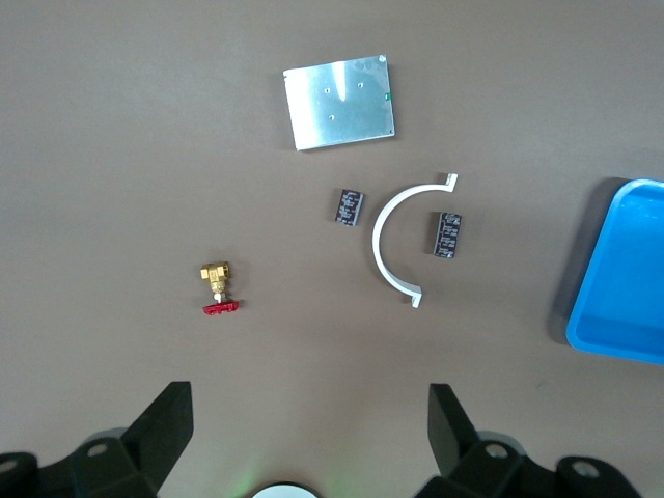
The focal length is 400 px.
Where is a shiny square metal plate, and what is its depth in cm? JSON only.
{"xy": [339, 101], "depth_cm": 51.0}
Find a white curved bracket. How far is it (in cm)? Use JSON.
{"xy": [409, 289], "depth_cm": 58.9}
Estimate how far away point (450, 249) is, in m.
0.57
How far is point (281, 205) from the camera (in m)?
0.58
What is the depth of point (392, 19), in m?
0.52
